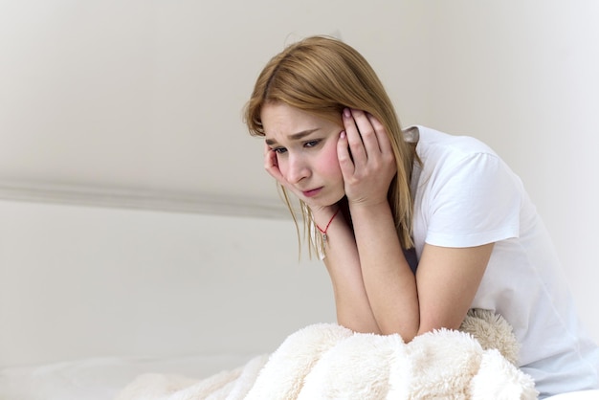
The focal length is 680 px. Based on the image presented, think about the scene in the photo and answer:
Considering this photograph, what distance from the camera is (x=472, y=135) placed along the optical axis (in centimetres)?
231

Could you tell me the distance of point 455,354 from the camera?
83cm

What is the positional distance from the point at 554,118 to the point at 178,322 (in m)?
1.24

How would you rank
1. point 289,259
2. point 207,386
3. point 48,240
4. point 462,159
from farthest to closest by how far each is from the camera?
point 289,259
point 48,240
point 207,386
point 462,159

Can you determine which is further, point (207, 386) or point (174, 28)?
point (174, 28)

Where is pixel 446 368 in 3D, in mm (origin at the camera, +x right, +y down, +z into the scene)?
(174, 201, 811)

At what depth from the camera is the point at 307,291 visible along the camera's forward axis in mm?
2137

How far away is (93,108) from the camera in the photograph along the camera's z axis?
1912 mm

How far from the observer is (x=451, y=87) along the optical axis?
7.88ft

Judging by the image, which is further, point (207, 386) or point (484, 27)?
point (484, 27)

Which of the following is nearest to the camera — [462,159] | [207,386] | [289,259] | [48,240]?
[462,159]

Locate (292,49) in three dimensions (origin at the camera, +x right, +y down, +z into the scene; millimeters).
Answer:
(-12, -251, 1140)

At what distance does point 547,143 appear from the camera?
6.62 ft

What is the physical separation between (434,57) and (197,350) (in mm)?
1334

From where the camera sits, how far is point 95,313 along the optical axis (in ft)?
5.98

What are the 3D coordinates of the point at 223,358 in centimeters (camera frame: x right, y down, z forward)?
(-21, 44, 191)

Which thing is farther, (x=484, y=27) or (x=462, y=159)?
(x=484, y=27)

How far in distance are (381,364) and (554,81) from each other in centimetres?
144

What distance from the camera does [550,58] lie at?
6.62 feet

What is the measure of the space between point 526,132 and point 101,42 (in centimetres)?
128

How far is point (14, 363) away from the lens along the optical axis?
1702 millimetres

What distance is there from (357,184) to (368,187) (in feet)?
0.06

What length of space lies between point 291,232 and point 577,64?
0.96 meters
